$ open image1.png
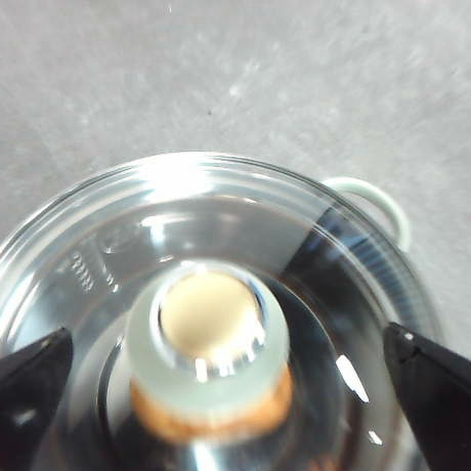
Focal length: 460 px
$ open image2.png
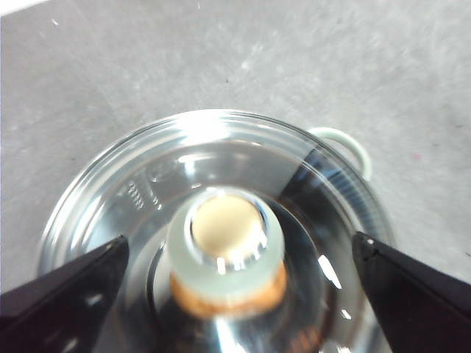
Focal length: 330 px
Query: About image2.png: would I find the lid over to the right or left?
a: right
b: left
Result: b
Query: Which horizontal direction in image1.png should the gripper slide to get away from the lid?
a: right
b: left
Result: a
